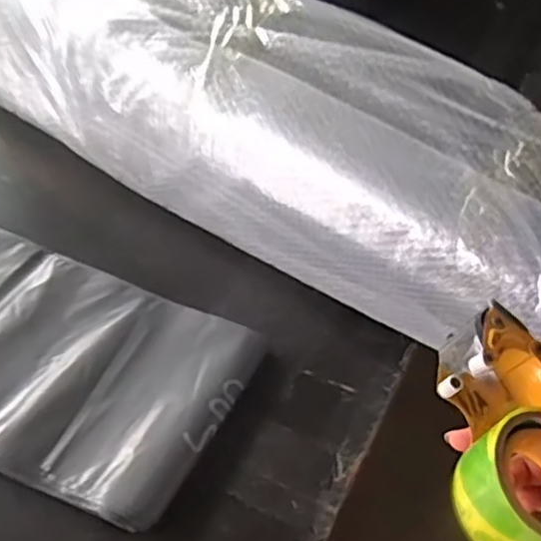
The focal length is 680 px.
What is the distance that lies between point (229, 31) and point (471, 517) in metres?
0.513

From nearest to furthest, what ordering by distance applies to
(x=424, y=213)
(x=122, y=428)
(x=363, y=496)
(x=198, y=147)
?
(x=424, y=213) → (x=122, y=428) → (x=198, y=147) → (x=363, y=496)

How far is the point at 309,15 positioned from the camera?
2.274 feet

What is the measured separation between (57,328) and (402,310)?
34.4 centimetres

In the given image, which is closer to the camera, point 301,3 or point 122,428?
point 122,428

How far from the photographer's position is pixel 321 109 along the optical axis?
0.616 meters

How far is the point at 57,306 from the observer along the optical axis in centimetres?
73.0

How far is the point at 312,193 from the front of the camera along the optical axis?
0.621 meters

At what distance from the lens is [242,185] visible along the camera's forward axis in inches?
26.82

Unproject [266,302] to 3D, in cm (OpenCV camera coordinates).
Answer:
(-0.1, 3.7, 73.0)

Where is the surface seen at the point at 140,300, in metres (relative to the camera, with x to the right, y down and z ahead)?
(-0.127, 0.035, 0.722)

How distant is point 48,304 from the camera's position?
2.397ft

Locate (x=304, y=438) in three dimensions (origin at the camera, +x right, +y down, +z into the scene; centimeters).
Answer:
(3.4, 16.0, 62.8)

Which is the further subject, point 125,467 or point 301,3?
point 301,3

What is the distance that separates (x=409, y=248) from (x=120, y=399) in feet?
0.993

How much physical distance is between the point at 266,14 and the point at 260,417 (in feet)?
1.272

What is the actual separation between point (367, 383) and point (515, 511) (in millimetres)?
312

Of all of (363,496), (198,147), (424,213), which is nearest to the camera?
(424,213)

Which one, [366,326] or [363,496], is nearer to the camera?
[366,326]

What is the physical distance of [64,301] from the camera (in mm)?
732

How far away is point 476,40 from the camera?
1.047 metres

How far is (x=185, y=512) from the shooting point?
583mm

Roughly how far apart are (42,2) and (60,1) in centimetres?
2.5
